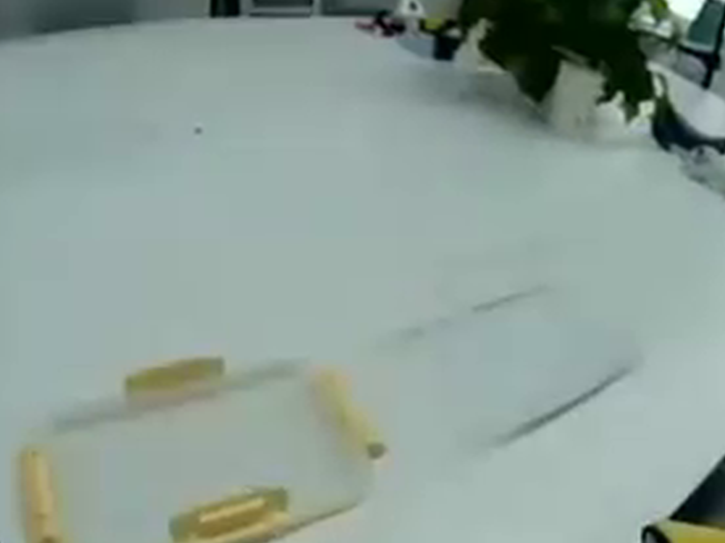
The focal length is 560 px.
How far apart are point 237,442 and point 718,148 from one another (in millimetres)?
958

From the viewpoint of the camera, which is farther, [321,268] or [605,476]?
[321,268]

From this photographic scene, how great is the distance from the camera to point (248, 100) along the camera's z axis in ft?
2.384

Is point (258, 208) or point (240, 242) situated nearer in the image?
point (240, 242)

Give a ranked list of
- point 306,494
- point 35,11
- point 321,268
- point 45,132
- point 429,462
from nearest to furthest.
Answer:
point 306,494
point 429,462
point 321,268
point 45,132
point 35,11

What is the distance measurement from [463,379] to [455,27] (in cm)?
95.6

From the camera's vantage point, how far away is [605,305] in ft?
1.576

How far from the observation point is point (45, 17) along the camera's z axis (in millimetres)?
950

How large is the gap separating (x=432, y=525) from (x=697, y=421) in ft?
0.822

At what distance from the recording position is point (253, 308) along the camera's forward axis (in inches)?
15.76

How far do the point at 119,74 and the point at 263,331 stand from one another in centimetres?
60.0

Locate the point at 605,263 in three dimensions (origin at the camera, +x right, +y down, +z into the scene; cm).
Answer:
(25.2, -0.9, 53.9)

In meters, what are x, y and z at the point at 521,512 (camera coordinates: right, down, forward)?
(0.096, 0.141, 0.297)

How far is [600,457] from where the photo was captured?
13.29 inches

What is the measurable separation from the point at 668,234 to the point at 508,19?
0.412 metres

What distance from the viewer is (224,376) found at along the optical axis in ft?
1.128

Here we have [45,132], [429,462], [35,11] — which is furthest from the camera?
[35,11]

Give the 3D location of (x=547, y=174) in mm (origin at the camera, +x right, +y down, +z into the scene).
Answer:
(242, -126, 691)

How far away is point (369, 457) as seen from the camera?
1.033ft

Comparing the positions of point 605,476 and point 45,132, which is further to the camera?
point 45,132

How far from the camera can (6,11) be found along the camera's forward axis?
0.896 meters

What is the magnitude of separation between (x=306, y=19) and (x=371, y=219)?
0.897 metres

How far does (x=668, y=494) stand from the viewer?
1.042ft
